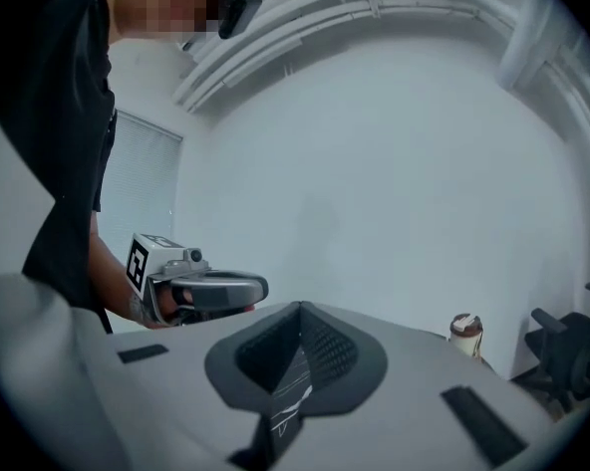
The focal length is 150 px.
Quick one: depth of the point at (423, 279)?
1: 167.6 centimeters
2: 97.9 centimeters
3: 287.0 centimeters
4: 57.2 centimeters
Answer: 4
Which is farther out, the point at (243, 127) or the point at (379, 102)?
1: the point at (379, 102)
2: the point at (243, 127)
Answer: 2
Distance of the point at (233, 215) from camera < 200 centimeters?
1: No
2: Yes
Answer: 2
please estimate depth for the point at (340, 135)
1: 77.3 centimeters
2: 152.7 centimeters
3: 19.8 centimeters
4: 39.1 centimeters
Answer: 1
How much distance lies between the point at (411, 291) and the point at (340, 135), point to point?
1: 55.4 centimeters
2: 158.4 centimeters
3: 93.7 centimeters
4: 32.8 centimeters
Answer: 3
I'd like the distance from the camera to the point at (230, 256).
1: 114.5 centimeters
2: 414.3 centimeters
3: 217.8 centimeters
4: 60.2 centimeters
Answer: 1
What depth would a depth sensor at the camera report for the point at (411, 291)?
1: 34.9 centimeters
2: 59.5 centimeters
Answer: 2
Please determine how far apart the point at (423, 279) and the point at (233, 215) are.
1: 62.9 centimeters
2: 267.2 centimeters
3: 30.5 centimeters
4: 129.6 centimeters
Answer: 4
